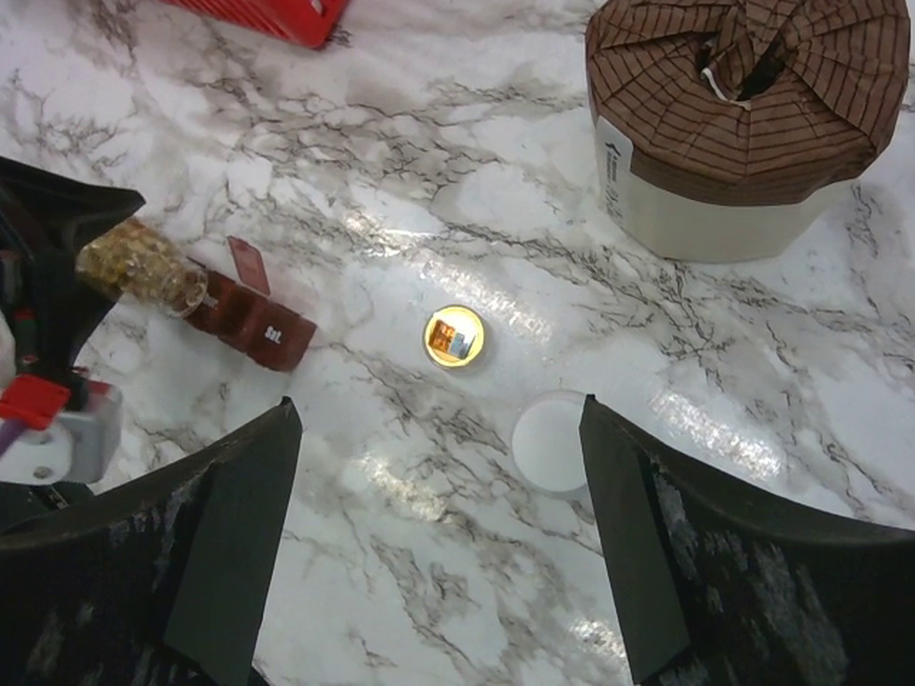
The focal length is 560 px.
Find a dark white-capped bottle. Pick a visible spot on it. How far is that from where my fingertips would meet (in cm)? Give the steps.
Where the fingertips would meet: pixel (438, 420), depth: about 14.9 cm
Dark white-capped bottle: pixel (551, 443), depth: about 23.5 cm
Forward = object depth - fingertip depth = 23.5 - 14.9 = 8.6 cm
Right of the fingertips: about 4.4 cm
Down from the fingertips: about 2.1 cm
Distance = sqrt(forward^2 + right^2 + down^2) = sqrt(8.6^2 + 4.4^2 + 2.1^2) = 9.9 cm
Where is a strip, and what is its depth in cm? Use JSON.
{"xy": [250, 317], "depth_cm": 36.5}
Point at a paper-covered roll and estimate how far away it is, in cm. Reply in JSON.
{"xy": [745, 115], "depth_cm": 21.1}
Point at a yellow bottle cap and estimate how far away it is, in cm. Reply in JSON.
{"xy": [453, 337], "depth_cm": 33.2}
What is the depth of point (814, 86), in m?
0.203
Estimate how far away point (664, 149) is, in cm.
21.9
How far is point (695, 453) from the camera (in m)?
0.299
